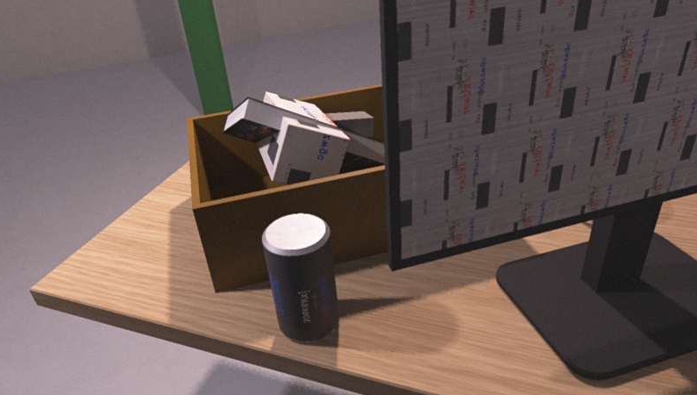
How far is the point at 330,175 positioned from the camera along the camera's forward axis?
24.42 inches

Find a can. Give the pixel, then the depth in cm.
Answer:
(302,276), 48.7 cm

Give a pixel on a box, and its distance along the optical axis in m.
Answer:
(302,145), 0.597 m

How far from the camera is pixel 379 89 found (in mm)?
818

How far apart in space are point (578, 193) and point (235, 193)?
0.506 metres

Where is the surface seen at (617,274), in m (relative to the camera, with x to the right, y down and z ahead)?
(0.284, 0.081, 0.553)

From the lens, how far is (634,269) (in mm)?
557

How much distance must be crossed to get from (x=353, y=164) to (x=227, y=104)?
6.512ft

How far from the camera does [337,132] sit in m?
0.629

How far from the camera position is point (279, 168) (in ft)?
1.968

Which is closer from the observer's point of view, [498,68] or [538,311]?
[498,68]

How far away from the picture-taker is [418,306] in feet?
1.877

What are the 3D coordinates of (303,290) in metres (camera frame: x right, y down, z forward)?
(-0.043, 0.089, 0.496)

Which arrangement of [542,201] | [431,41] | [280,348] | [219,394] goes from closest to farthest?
[431,41] < [542,201] < [280,348] < [219,394]

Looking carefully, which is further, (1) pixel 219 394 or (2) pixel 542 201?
(1) pixel 219 394

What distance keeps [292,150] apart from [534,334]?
325 millimetres

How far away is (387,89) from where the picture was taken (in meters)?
0.356

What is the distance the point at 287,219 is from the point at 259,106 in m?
0.161

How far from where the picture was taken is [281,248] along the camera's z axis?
476 mm
